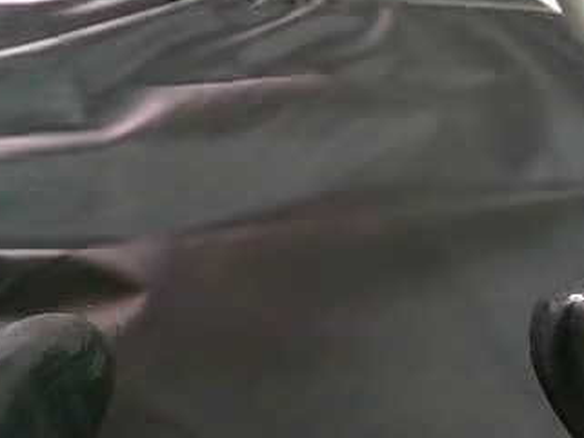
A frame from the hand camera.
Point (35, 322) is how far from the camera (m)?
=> 0.093 m.
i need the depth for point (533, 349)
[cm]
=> 10.4 cm.
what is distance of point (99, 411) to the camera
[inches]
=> 3.8 in.
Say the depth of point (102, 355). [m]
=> 0.098 m.
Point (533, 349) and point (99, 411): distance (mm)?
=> 61 mm.
